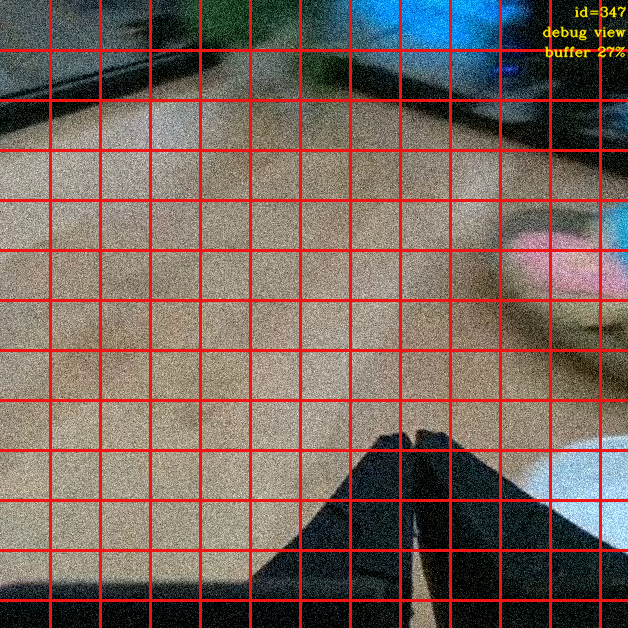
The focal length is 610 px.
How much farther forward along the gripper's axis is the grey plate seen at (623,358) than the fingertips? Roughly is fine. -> About 21 centimeters.
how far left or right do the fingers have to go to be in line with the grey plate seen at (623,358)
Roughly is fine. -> Close to 14 centimeters right.
